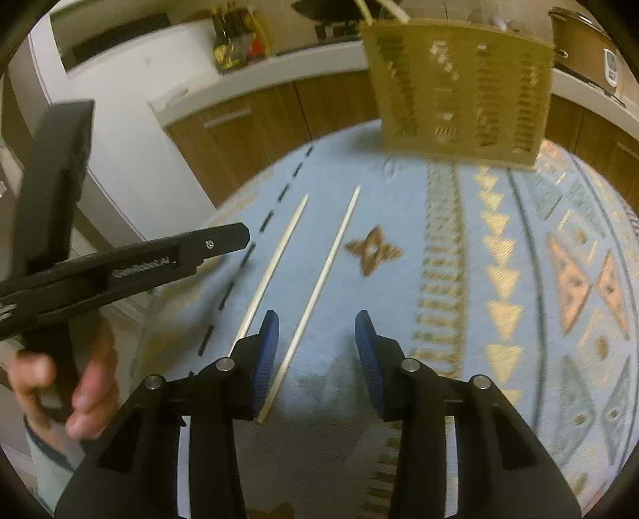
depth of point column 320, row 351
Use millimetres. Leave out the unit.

141

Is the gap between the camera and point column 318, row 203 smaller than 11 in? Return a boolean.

True

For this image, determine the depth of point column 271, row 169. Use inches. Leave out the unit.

11.4

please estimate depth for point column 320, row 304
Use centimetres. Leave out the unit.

16.1

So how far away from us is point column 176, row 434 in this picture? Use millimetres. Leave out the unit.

58

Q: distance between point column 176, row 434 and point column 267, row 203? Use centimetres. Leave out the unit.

22.3

